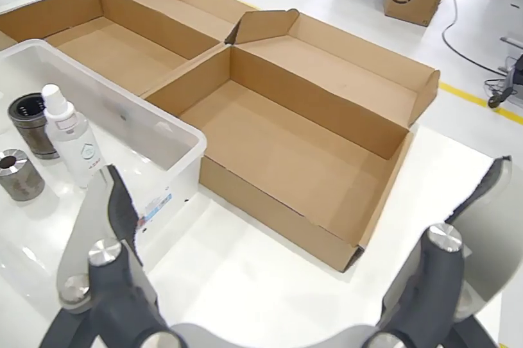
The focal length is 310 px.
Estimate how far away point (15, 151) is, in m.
0.330
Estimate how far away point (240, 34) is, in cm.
51.3
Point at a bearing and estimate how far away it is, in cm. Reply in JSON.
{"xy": [31, 128], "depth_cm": 34.4}
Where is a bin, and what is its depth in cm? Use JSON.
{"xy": [170, 128], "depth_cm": 35.0}
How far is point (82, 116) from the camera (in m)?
0.316
